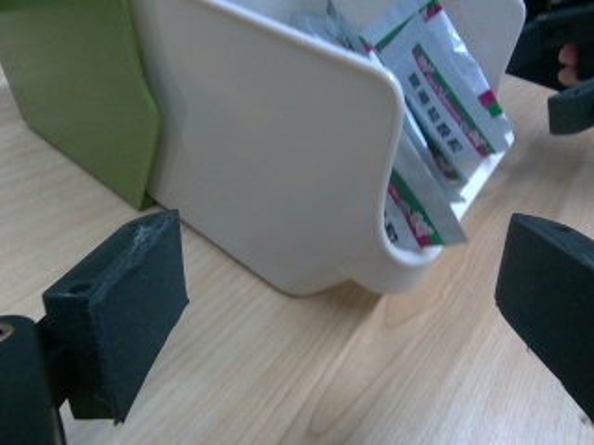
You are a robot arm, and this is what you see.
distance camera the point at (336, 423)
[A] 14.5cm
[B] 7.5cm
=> [A] 14.5cm
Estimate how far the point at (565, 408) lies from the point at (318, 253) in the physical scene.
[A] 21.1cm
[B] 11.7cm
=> [B] 11.7cm
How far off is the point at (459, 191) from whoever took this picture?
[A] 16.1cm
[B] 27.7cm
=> [A] 16.1cm
